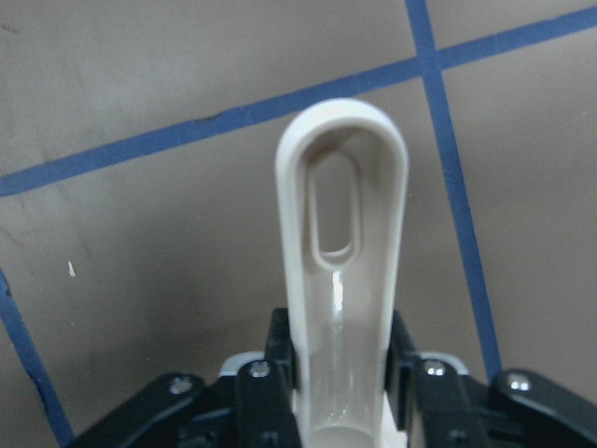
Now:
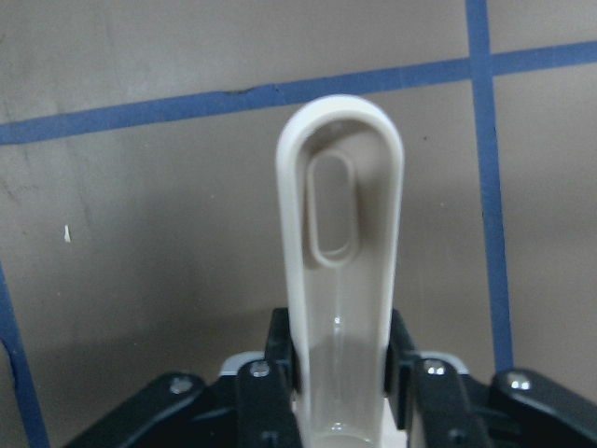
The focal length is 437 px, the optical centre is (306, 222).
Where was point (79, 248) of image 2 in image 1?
[84, 280]
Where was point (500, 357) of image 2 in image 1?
[482, 326]
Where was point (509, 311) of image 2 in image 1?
[485, 284]
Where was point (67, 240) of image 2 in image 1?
[72, 274]
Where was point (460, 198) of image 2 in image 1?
[426, 187]
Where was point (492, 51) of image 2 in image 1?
[437, 48]
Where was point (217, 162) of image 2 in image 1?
[198, 186]
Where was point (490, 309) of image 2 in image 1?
[467, 284]
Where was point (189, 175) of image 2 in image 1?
[174, 201]
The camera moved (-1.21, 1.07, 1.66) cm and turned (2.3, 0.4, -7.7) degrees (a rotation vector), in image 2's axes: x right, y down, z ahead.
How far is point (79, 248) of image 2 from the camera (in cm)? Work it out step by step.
Same point in image 1: (84, 280)
Lens distortion: small
Without the rotation = (84, 280) rotated by (-2.3, -0.4, 7.7) degrees = (72, 267)
Shift in y = 267 - 248 = 19 px
Pixels from centre = 267 - 222 = 45 px
Depth = (focal length · move down - pixels from centre · move ahead) / shift = (437 · 1.07 - 45 · 1.66) / 19 = (467.59 - 74.7) / 19 = 392.89 / 19 = 20.7 cm
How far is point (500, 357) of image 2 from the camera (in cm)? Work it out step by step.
Same point in image 1: (482, 326)
Lens distortion: small
Without the rotation = (482, 326) rotated by (-2.3, -0.4, 7.7) degrees = (464, 367)
Shift in x = 464 - 500 = -36 px
Pixels from centre = 464 - 306 = 158 px
Depth = (focal length · move right - pixels from centre · move ahead) / shift = (437 · (-1.21) - 158 · 1.66) / (-36) = (-528.77 - 262.28) / (-36) = -791.05 / (-36) = 22.0 cm
